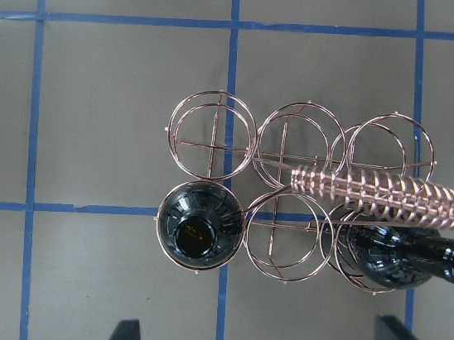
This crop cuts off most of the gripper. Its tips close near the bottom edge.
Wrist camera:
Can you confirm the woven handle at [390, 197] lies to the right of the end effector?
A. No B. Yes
B
